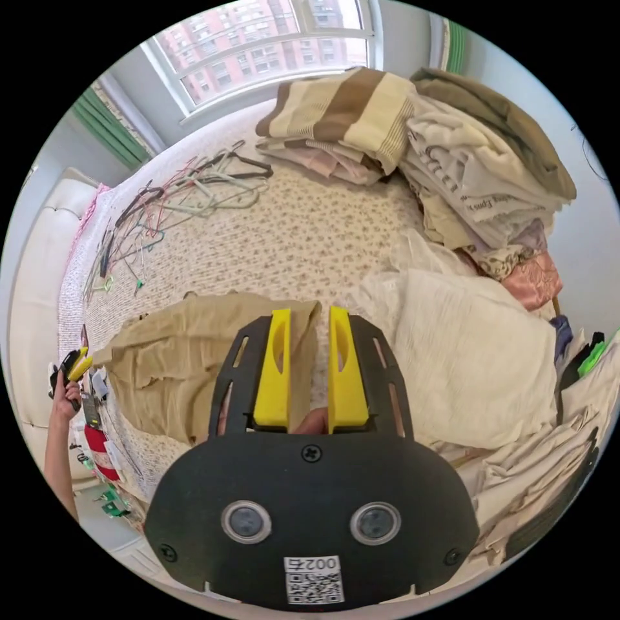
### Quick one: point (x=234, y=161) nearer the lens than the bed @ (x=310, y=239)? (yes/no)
No

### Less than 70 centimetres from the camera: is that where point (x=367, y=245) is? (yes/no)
Yes

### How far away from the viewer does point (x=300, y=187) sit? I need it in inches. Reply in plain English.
Along the camera's viewing axis, point (x=300, y=187) is 14.7 inches out.

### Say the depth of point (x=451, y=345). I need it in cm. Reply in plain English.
The depth of point (x=451, y=345) is 14.6 centimetres.

